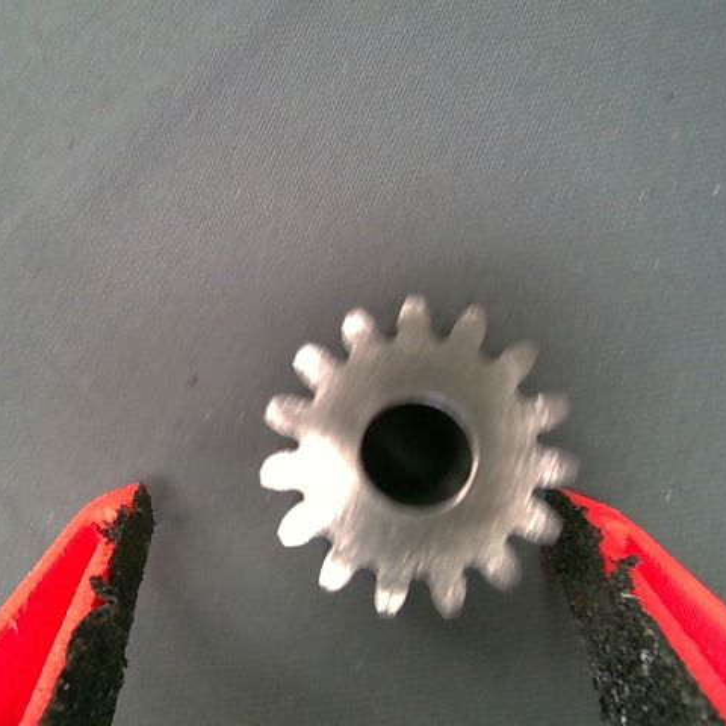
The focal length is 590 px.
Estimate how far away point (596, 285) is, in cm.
10.2
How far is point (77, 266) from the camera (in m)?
0.110
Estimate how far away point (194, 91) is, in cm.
11.0
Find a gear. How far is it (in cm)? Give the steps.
Position in the image: (416, 465)
Edges: (269, 456), (572, 456)
Size in pixels = 572 − 269 = 303 px
Physical size ≈ 5.1 cm
Distance from the camera = focal length × physical size / size in pixels = 590 × 5.1 / 303 = 9.9 cm
